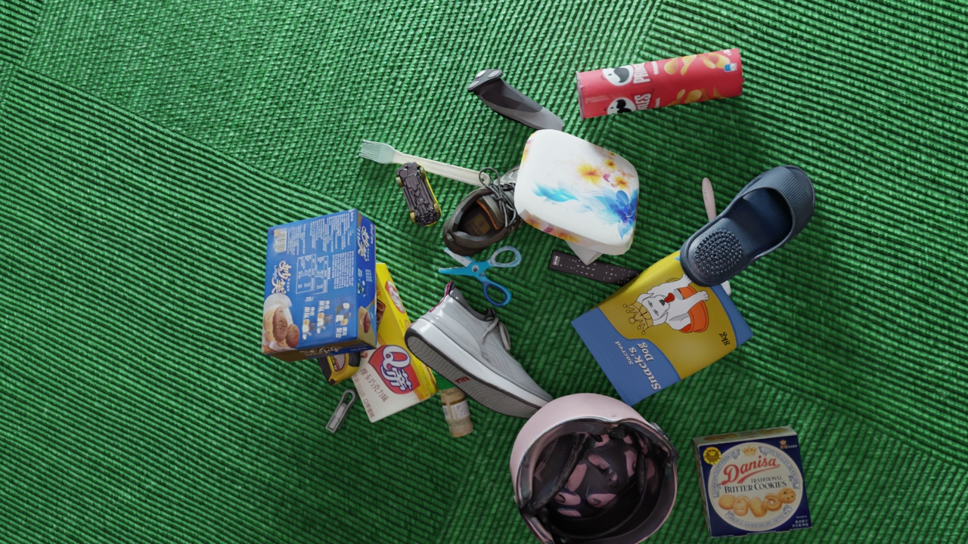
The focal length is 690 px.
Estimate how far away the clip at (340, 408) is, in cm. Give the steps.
Edges: (353, 389), (329, 431)
True span parallel to the image plane ≈ 7.9 cm
Span in the image = √((353 - 329)² + (431 - 389)²) = 48 px
Distance = focal length × true span / span in the image = 690 × 7.9 / 48 = 113.6 cm
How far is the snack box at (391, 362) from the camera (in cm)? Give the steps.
Edges: (376, 263), (431, 396)
True span parallel to the image plane ≈ 22.9 cm
Span in the image = √((431 - 376)² + (396 - 263)²) = 144 px
Distance = focal length × true span / span in the image = 690 × 22.9 / 144 = 109.7 cm
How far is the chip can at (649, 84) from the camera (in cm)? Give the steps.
Edges: (577, 94), (742, 70)
True span parallel to the image plane ≈ 24.5 cm
Span in the image = √((742 - 577)² + (94 - 70)²) = 167 px
Distance = focal length × true span / span in the image = 690 × 24.5 / 167 = 101.2 cm
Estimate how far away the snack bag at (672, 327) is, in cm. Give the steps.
Edges: (600, 369), (727, 284)
True span parallel to the image plane ≈ 22.2 cm
Span in the image = √((727 - 600)² + (369 - 284)²) = 153 px
Distance = focal length × true span / span in the image = 690 × 22.2 / 153 = 100.1 cm
